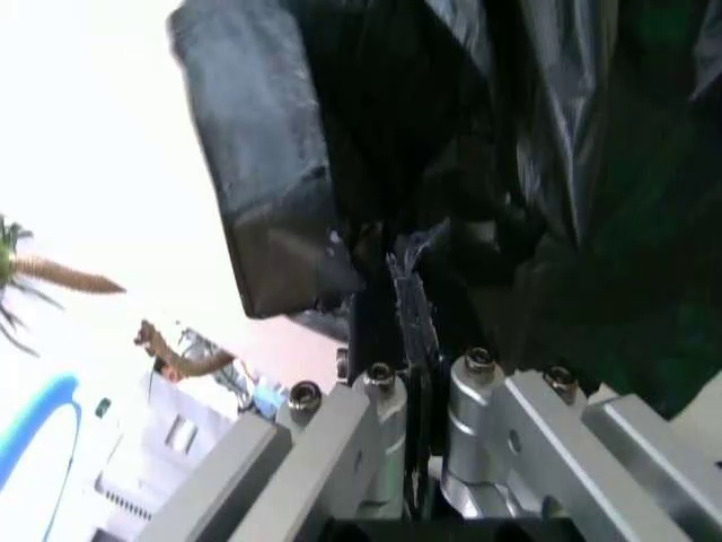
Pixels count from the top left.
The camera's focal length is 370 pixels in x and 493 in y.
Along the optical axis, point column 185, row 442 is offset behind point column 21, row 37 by 0.721 metres.
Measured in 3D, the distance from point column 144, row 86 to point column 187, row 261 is 0.214 metres.
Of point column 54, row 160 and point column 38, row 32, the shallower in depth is point column 38, row 32.
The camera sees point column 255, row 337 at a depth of 0.627 metres.
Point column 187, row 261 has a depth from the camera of 0.565 metres.
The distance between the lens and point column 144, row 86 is 0.408 metres.
